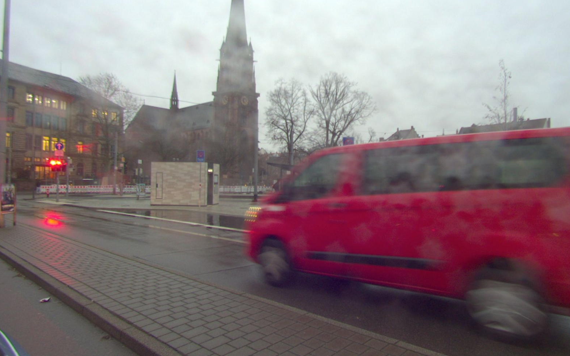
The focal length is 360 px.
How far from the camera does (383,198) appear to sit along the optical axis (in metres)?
4.08

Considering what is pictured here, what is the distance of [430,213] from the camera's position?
371 centimetres

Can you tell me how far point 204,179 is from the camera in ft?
77.1

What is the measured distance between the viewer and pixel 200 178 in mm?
20007

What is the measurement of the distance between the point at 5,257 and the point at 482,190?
8002mm

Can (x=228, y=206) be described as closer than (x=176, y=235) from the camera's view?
No

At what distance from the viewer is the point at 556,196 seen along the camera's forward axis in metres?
3.03

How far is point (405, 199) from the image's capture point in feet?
12.8

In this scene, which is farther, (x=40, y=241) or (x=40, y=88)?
(x=40, y=88)

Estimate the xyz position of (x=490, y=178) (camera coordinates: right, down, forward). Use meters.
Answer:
(1.96, 0.00, 3.38)

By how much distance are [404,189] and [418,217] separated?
374 millimetres

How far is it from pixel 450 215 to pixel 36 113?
8747cm

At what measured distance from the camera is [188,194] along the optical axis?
23663mm

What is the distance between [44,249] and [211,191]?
56.9 feet

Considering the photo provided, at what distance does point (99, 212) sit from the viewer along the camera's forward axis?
2038 centimetres

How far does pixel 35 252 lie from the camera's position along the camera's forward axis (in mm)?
7140

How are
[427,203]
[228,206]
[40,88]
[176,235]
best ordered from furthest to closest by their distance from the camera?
[40,88], [228,206], [176,235], [427,203]

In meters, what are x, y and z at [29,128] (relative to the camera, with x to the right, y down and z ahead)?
(-49.48, -9.34, 72.45)

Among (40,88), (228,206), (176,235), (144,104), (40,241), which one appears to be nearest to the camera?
(40,241)

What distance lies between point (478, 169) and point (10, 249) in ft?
28.2

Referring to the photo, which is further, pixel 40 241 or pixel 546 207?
pixel 40 241

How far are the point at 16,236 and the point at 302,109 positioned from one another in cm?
6084

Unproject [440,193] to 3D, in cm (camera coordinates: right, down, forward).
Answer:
(160, 16, 367)
